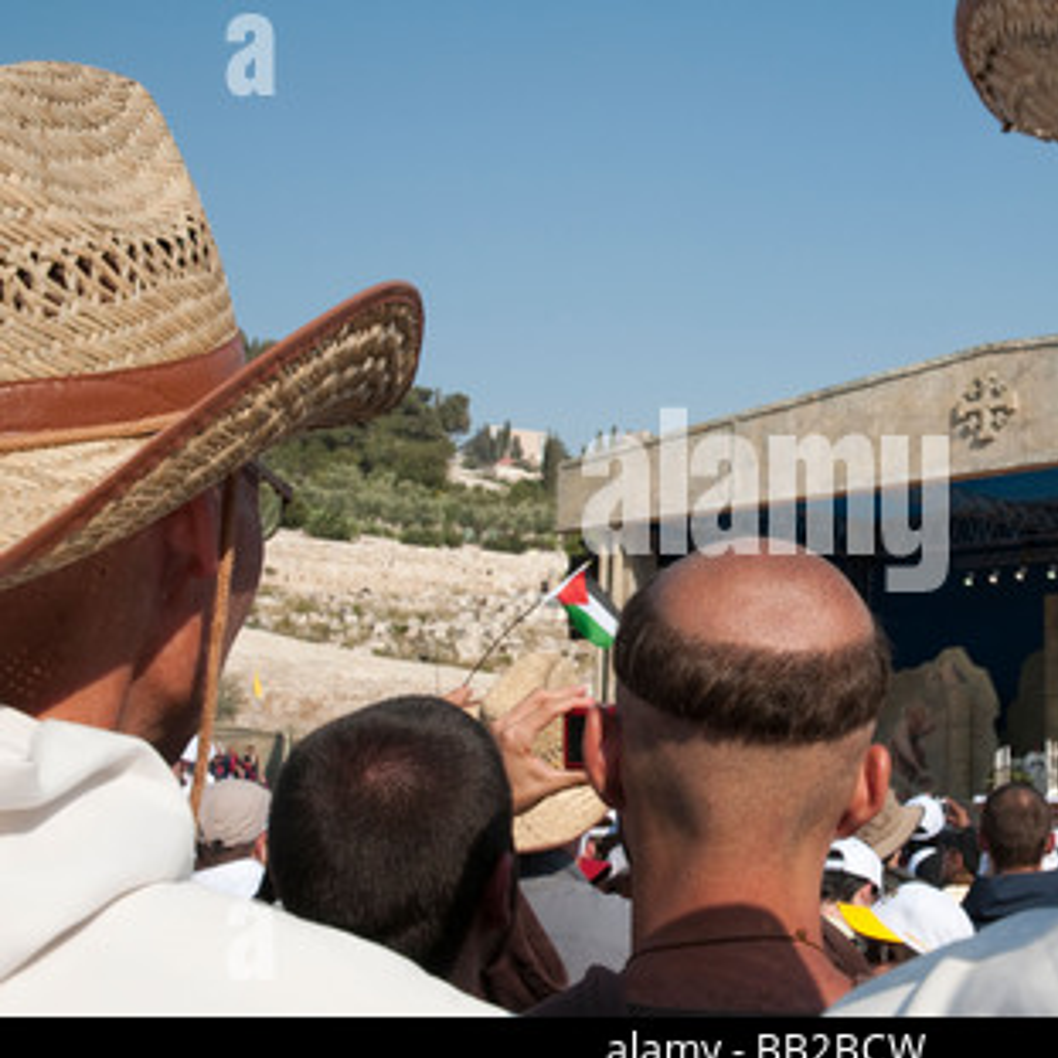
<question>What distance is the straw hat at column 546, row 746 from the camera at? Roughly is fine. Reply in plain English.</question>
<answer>The estimated depth of the straw hat at column 546, row 746 from the camera is 3.4m.</answer>
